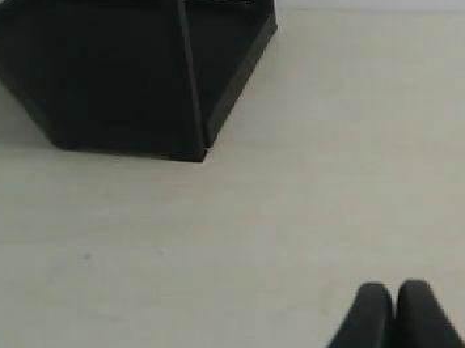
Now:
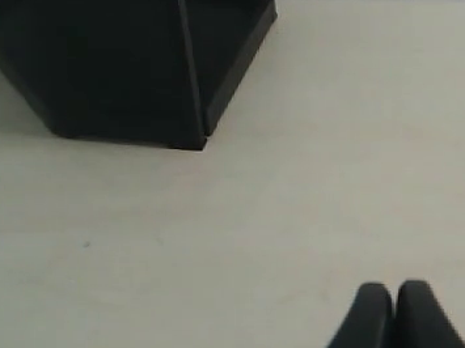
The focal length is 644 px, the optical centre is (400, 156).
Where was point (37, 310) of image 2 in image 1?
[36, 322]
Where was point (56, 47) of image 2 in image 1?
[58, 59]
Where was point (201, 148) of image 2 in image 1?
[201, 160]
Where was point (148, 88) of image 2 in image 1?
[149, 100]
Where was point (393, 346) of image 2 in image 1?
on the gripper
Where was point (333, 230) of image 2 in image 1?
[332, 242]
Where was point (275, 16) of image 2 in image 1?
[276, 27]
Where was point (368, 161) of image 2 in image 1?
[368, 172]
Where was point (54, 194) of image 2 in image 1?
[54, 206]
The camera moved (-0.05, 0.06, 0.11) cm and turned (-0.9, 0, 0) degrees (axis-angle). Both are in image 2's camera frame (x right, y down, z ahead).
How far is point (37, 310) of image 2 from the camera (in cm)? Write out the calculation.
Same point in image 1: (36, 322)
Lens distortion: too large to triangulate
Estimated depth ≈ 33.4 cm
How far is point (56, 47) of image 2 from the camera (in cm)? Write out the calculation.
Same point in image 1: (58, 59)
Lens distortion: too large to triangulate
Estimated depth ≈ 54.1 cm
